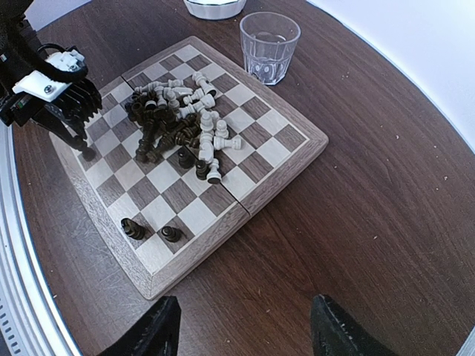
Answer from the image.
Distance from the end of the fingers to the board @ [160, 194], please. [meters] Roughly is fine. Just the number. 0.20
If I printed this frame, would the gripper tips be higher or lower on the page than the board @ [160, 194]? lower
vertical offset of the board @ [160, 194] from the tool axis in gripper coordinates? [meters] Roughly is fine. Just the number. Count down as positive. 0.04
